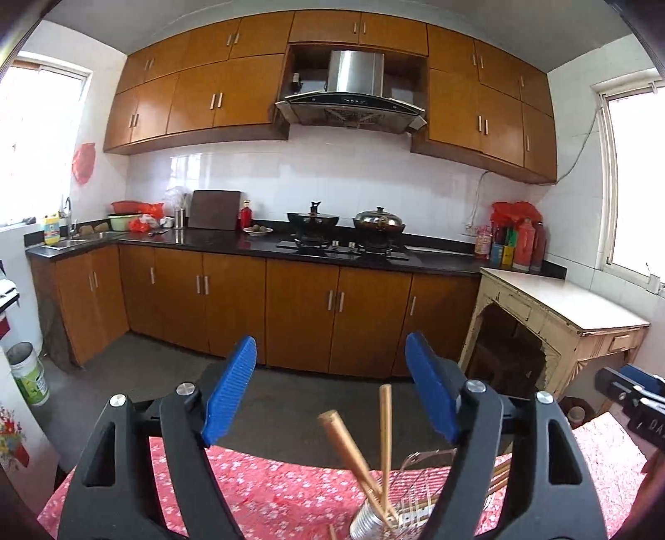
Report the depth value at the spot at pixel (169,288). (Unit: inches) Somewhere near 52.1 inches.
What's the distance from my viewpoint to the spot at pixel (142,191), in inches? About 68.3 inches from the camera.
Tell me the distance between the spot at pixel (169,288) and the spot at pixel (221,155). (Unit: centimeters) It comes to 103.9 centimeters.
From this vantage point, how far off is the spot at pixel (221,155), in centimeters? I'd say 166.2 centimeters.
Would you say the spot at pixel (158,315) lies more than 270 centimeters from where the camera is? nope
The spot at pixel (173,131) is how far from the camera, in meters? Depth: 1.279 meters.
